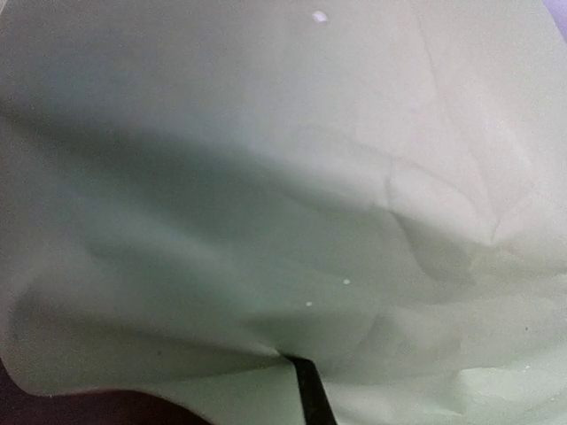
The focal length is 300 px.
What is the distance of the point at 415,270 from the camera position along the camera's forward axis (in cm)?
7.2

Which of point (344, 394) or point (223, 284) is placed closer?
point (223, 284)

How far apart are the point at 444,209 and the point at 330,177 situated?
2.7 centimetres

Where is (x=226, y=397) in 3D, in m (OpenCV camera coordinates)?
(-0.020, 0.053, 0.078)

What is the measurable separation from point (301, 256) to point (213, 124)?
0.034m

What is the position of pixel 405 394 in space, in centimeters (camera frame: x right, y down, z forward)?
(4.6, 6.9, 9.9)

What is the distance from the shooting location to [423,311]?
0.080 meters

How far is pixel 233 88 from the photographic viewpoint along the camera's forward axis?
0.149ft

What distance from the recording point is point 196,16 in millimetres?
38

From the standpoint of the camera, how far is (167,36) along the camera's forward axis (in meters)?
0.039

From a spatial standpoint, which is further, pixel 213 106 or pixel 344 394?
pixel 344 394

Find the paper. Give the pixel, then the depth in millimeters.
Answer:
(283, 195), 56 millimeters

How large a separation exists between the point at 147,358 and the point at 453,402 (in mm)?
123

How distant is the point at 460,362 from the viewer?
3.69 inches

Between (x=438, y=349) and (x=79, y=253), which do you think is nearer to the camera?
(x=79, y=253)

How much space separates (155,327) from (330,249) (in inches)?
1.77

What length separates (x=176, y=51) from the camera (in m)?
0.041

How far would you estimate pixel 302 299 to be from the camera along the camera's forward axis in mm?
74
